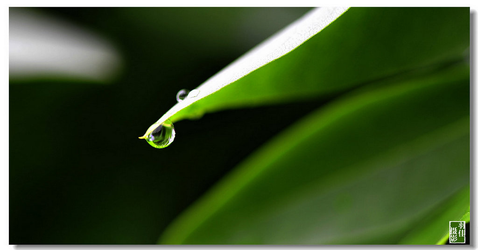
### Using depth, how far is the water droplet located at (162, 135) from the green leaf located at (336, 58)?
2.6 centimeters

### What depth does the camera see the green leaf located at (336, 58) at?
8.0 centimeters

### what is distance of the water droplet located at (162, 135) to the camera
7.9 centimeters

